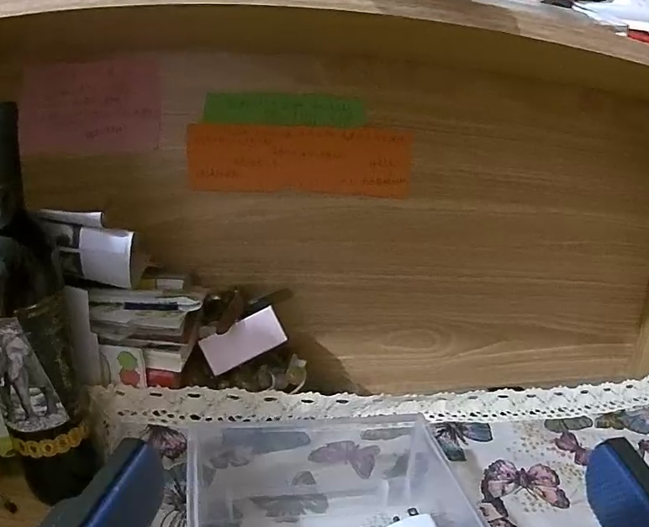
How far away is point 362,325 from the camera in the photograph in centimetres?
52.8

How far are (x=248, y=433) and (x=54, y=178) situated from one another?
320 mm

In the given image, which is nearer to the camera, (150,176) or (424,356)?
(150,176)

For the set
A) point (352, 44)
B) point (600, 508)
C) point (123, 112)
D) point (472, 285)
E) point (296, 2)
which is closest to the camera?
point (600, 508)

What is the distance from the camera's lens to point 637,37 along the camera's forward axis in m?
0.26

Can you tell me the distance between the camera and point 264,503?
1.137 feet

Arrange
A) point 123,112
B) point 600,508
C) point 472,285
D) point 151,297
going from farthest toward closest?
1. point 472,285
2. point 123,112
3. point 151,297
4. point 600,508

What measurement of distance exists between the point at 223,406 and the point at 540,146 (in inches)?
15.55

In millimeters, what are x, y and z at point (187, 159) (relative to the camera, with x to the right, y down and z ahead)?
(-128, -98, 466)

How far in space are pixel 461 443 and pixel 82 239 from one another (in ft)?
1.18

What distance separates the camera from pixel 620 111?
0.48 metres

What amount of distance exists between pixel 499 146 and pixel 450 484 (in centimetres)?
33.6

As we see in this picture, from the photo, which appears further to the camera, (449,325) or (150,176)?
(449,325)

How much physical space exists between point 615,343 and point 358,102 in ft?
1.38

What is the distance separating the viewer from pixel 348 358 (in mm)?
535

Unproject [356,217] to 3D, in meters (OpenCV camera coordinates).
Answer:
(0.031, -0.045, 0.497)

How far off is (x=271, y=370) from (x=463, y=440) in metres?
0.19

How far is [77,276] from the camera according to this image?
0.38 m

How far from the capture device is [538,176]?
49.8 centimetres

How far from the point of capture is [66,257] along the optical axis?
35.5cm

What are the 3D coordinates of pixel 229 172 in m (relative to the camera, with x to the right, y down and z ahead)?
(-0.089, -0.085, 0.473)

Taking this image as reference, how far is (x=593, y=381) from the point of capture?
0.57 meters

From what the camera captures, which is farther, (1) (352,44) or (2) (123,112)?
(2) (123,112)
